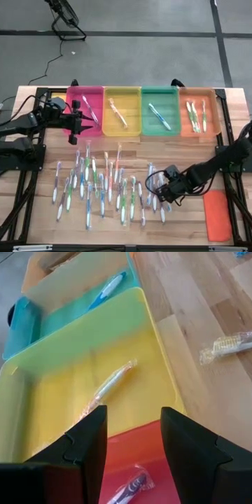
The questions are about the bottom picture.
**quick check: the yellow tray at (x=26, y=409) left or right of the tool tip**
left

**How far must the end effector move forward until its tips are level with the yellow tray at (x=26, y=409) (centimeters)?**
23.7 cm

